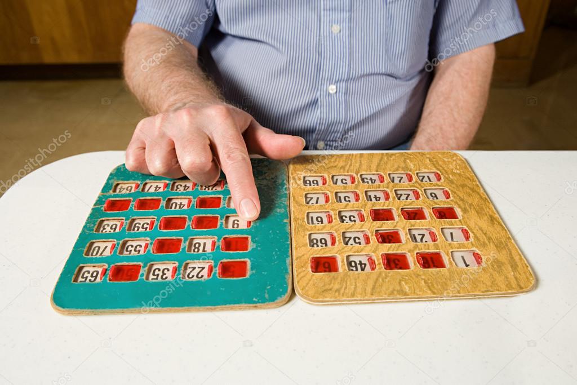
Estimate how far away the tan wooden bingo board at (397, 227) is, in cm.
45.6
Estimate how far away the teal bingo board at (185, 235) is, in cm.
43.3
